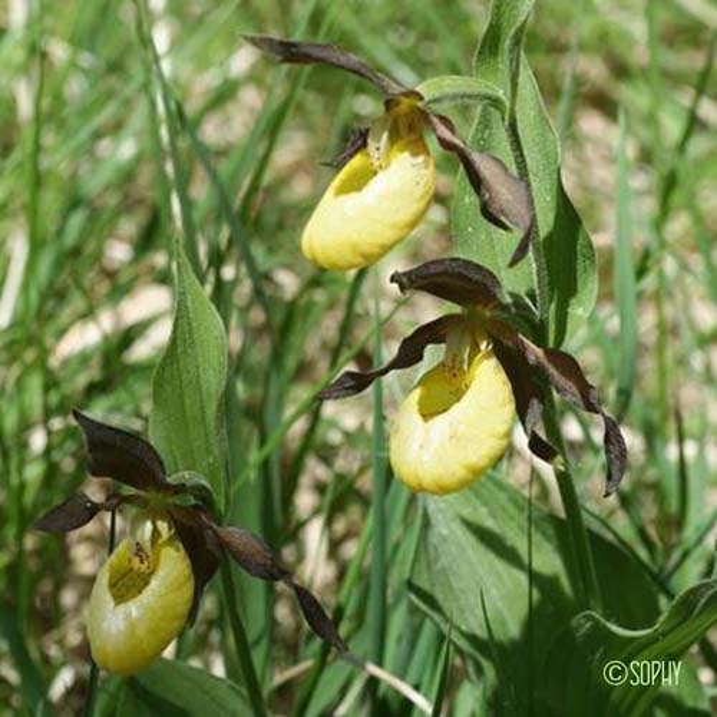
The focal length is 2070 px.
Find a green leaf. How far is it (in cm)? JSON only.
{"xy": [192, 386], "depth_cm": 42.9}
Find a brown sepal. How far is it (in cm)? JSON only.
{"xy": [572, 393], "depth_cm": 42.9}
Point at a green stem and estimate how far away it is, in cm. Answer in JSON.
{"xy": [549, 410], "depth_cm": 44.9}
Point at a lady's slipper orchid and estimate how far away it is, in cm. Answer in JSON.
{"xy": [158, 552], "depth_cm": 43.2}
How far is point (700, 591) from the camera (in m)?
0.408
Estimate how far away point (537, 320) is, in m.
0.438
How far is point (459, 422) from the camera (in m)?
0.425
